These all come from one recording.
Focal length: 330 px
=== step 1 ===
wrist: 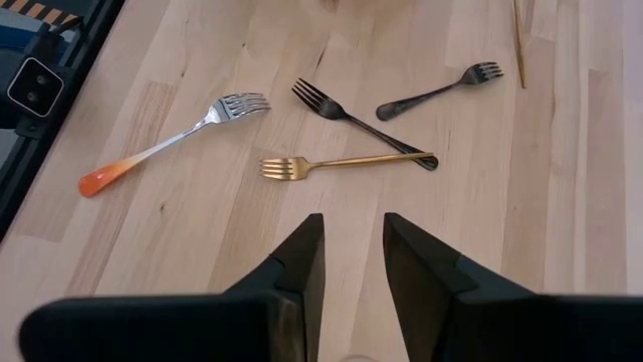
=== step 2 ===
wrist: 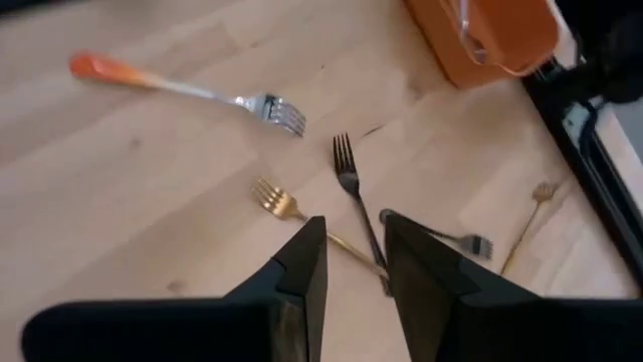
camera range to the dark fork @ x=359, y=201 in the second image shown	34.6cm.
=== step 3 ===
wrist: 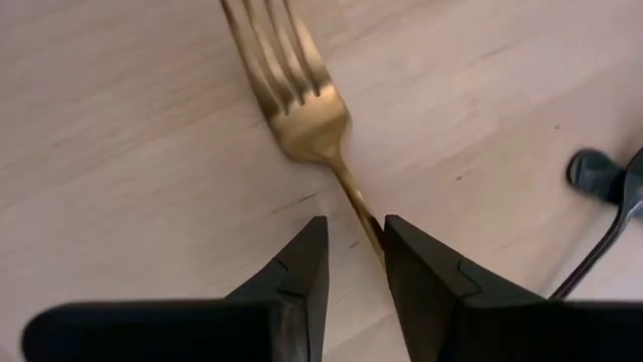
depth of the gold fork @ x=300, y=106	9.6cm.
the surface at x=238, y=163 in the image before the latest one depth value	30.1cm.
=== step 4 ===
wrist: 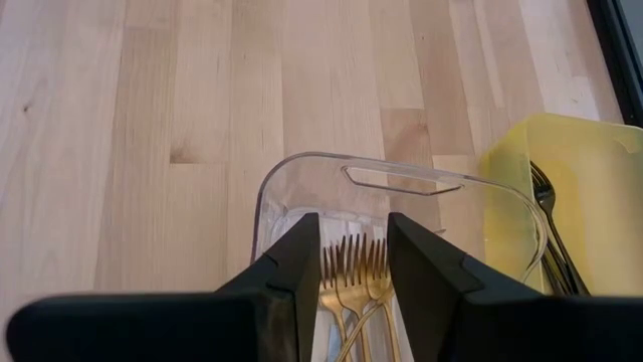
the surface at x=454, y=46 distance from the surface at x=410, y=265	33.9cm.
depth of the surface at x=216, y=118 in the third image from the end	30.0cm.
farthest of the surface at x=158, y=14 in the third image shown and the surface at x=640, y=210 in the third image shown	The surface at x=640, y=210 in the third image shown.
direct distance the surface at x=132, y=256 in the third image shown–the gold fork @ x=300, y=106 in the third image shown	6.6cm.
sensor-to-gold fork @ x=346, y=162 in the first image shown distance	34.4cm.
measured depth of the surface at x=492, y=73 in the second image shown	38.8cm.
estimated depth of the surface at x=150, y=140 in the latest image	26.9cm.
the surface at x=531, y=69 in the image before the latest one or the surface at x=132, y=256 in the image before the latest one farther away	The surface at x=531, y=69 in the image before the latest one.
